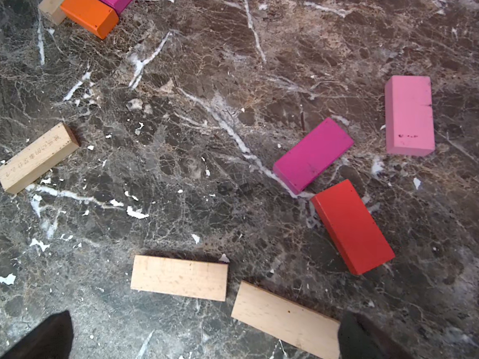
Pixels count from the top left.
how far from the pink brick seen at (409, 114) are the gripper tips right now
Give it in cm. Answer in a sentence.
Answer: I estimate 22.7 cm.
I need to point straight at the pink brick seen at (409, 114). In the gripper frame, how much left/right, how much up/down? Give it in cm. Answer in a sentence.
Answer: The alignment correction needed for the pink brick seen at (409, 114) in the gripper's frame is 16.4 cm to the right and 2.7 cm up.
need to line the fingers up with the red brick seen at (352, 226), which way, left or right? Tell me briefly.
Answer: My answer: right.
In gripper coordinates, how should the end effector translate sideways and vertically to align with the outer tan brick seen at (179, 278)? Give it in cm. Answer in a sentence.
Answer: The gripper should go 1.9 cm to the left and 7.6 cm down.
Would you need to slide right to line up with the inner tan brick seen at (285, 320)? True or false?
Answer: True
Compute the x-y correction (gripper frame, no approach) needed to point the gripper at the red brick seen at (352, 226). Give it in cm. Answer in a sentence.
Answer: The in-plane displacement from the gripper axis to the red brick seen at (352, 226) amounts to 11.0 cm to the right and 3.8 cm down.
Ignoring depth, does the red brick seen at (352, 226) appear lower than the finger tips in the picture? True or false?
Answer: False.
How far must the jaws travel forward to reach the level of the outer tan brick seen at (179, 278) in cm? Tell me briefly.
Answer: 9.2 cm or so.
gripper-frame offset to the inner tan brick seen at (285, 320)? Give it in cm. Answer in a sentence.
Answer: In the end effector's own frame, reaching the inner tan brick seen at (285, 320) takes a move of 5.8 cm to the right, 8.8 cm down and 6.7 cm forward.
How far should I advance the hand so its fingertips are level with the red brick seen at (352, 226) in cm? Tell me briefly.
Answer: 10.4 cm.
